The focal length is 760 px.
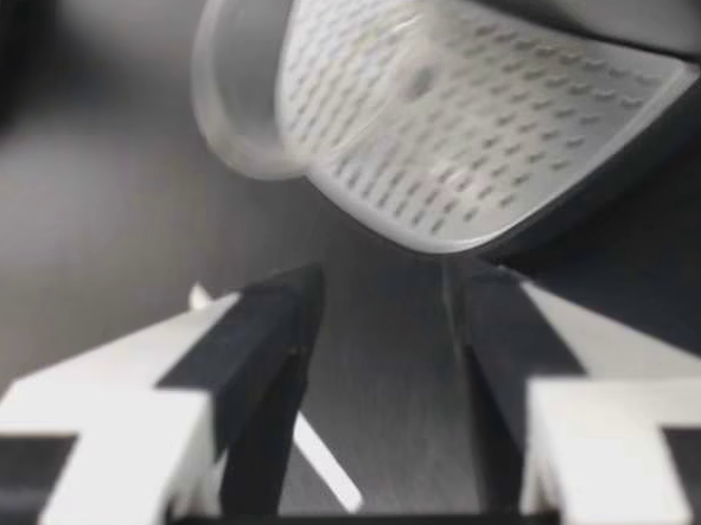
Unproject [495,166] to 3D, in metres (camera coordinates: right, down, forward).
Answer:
(0.050, -0.033, 0.263)

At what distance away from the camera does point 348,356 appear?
1.048 feet

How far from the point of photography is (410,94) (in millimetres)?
290

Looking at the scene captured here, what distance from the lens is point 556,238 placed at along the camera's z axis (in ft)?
0.903

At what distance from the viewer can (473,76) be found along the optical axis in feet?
0.900

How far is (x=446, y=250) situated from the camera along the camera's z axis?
0.876 ft

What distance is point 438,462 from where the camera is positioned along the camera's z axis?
0.283 m

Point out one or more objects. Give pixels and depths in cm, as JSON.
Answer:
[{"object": "cup", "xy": [246, 96], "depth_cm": 39.4}]

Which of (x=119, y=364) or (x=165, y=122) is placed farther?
(x=165, y=122)

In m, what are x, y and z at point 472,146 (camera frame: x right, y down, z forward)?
(0.043, -0.041, 0.270)

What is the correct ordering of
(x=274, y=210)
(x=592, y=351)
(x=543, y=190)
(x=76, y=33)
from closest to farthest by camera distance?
(x=592, y=351), (x=543, y=190), (x=274, y=210), (x=76, y=33)

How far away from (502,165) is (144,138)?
250 millimetres

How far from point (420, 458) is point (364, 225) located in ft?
0.302

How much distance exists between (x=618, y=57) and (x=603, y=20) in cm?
2.0

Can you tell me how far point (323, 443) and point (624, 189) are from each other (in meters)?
0.157

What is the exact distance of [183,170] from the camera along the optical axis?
1.351 ft

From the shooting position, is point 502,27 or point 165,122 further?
point 165,122

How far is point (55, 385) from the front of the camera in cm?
7.1
